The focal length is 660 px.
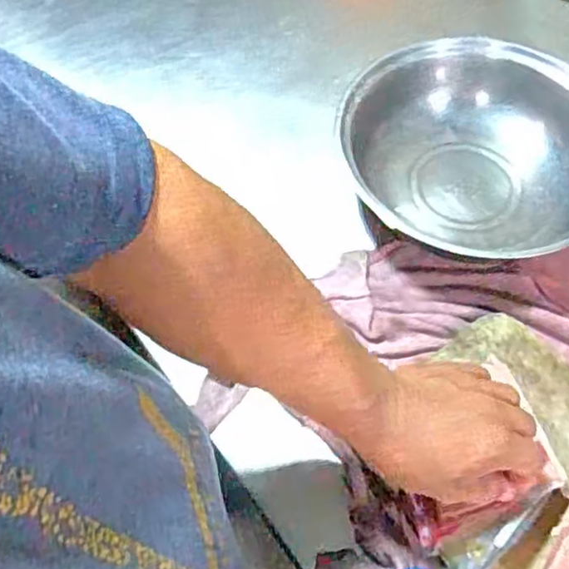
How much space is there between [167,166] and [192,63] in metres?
0.55

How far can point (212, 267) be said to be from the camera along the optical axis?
34.2cm

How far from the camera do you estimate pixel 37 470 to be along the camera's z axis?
0.25 meters

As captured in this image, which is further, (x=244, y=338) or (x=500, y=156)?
(x=500, y=156)

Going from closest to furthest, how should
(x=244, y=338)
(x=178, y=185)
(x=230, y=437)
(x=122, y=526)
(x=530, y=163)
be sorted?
(x=122, y=526) → (x=178, y=185) → (x=244, y=338) → (x=230, y=437) → (x=530, y=163)

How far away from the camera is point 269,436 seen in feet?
2.14

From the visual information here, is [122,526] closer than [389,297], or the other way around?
[122,526]

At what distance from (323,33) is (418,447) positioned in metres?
0.60

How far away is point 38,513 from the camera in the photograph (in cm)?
24.5

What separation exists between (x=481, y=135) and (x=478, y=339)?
25.0cm

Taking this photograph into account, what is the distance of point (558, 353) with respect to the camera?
58.3cm

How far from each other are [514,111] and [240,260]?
469 mm

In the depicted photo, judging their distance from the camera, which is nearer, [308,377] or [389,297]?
[308,377]

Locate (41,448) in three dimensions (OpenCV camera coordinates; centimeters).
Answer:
(-8.7, 5.8, 24.8)

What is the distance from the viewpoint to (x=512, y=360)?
583 millimetres

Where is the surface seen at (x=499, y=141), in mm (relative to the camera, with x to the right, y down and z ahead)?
(238, -159, 704)

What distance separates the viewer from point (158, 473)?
33.2 centimetres

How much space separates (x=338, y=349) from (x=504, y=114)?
42.0cm

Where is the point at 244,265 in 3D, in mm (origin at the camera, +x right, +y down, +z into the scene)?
(-21, -11, 349)

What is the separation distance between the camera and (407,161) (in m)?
0.72

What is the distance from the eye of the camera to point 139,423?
0.32 m

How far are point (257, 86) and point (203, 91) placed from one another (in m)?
0.07

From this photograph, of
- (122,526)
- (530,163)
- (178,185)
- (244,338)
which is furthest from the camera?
(530,163)
